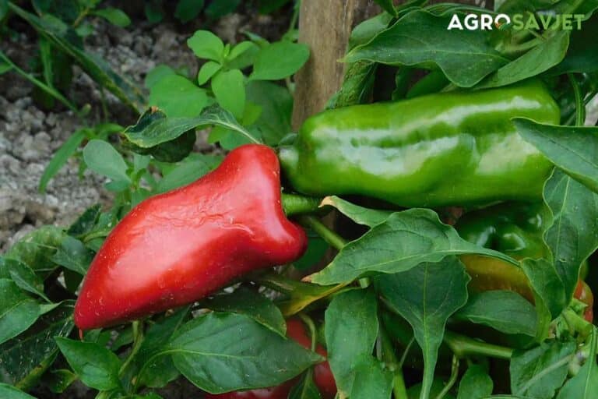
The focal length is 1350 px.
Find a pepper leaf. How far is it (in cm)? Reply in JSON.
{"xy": [399, 247], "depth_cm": 63.9}
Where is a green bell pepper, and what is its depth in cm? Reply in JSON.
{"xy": [426, 148], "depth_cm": 71.0}
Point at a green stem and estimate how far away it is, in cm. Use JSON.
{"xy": [474, 347], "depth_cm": 69.4}
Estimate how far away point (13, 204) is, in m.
0.885
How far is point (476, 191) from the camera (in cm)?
71.3
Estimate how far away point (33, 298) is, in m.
0.740
